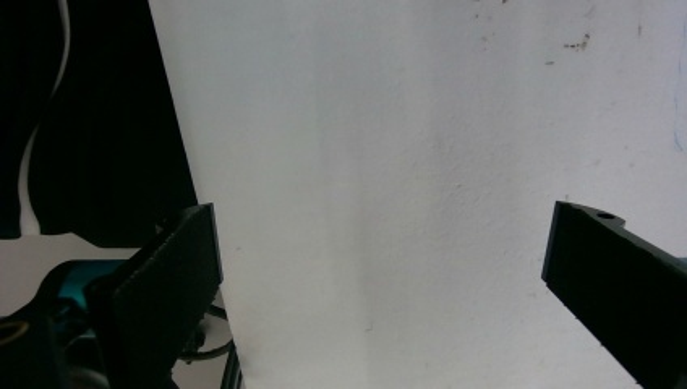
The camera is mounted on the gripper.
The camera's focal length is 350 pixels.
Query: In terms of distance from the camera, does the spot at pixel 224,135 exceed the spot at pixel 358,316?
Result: no
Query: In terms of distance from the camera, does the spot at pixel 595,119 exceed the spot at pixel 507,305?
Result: no
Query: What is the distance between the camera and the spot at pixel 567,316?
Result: about 0.252 metres
